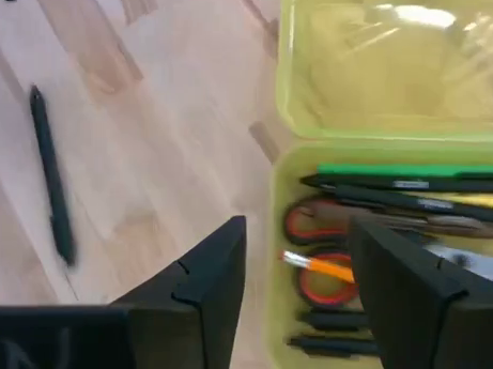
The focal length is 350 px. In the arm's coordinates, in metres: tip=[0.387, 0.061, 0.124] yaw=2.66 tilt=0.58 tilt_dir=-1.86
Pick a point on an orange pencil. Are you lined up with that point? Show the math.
Orange pencil: at (310, 263)
Going straight down, the gripper lands at: (311, 242)
Gap right in the picture: about -0.001 m
Gap up in the picture: about -0.014 m
Picture right, in the arm's axes = (cos(yaw), sin(yaw)) = (cos(2.66), sin(2.66)) = (-0.886, 0.463)
Picture up, in the arm's axes = (-sin(yaw), cos(yaw)) = (-0.463, -0.886)
Move = gap right * picture right + gap up * picture up = -0.001 * (-0.886, 0.463) + (-0.014) * (-0.463, -0.886) = (0.007, 0.012) m
Target = tip + move = (0.387, 0.061) + (0.007, 0.012) = (0.394, 0.073) m
Distance to move = sqrt(0.007^2 + 0.012^2) = 0.014 m
Lined up (within 0.02 m)? 0.014 < 0.02, so yes
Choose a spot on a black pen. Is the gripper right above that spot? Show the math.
Black pen: at (61, 225)
Going straight down, the gripper lands at: (311, 242)
Gap right in the picture: about -0.180 m
Gap up in the picture: about 0.011 m
Picture right, in the arm's axes = (cos(yaw), sin(yaw)) = (cos(2.66), sin(2.66)) = (-0.886, 0.463)
Picture up, in the arm's axes = (-sin(yaw), cos(yaw)) = (-0.463, -0.886)
Move = gap right * picture right + gap up * picture up = -0.180 * (-0.886, 0.463) + 0.011 * (-0.463, -0.886) = (0.154, -0.093) m
Target = tip + move = (0.387, 0.061) + (0.154, -0.093) = (0.541, -0.032) m
Distance to move = sqrt(0.154^2 + (-0.093)^2) = 0.180 m
Lined up (within 0.02 m)? 0.180 >= 0.02, so no
